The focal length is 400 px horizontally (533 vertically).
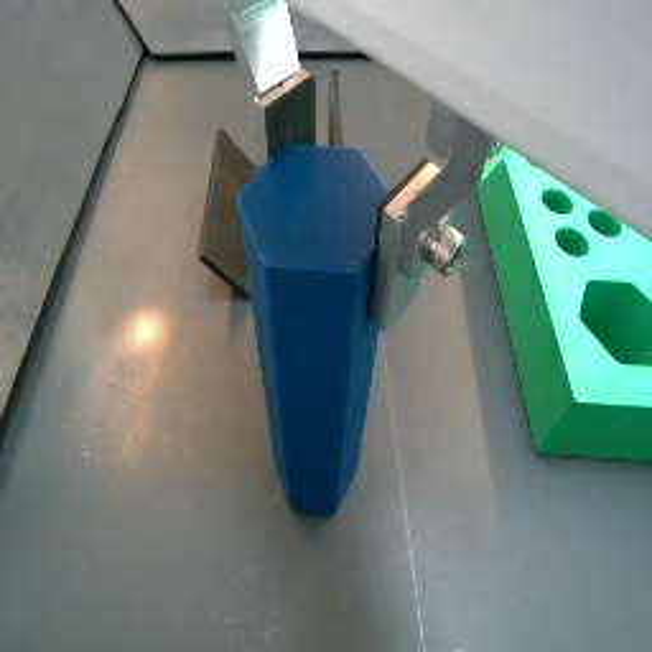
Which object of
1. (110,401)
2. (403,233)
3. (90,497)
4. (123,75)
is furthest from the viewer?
(123,75)

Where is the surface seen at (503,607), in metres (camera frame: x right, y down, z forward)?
(0.097, 0.111, 0.206)

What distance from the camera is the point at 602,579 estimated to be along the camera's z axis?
0.698ft

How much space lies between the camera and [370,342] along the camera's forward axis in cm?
16.9

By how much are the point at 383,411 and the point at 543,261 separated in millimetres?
126

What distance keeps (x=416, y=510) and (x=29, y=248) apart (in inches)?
12.07

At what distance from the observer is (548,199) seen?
0.295 m

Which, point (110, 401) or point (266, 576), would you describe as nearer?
point (266, 576)

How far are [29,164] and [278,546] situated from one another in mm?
300

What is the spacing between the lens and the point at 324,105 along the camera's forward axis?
43.4cm

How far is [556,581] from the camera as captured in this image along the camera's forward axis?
0.696 feet

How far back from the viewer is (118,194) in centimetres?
36.2

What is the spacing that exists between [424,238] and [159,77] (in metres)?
0.449

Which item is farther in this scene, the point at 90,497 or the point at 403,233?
the point at 90,497

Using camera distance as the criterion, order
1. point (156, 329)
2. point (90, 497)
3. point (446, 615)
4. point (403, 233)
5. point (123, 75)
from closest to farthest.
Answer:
1. point (403, 233)
2. point (446, 615)
3. point (90, 497)
4. point (156, 329)
5. point (123, 75)

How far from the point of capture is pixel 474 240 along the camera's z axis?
0.336 m

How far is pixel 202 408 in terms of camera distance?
26.0 cm

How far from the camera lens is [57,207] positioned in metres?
0.323

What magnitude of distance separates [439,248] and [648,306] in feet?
0.678

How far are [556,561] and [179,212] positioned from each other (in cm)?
33.6

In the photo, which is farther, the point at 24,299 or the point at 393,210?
the point at 24,299

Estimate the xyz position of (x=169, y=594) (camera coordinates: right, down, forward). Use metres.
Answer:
(-0.079, 0.107, 0.209)

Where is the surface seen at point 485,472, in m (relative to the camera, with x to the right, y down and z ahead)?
(0.101, 0.067, 0.241)
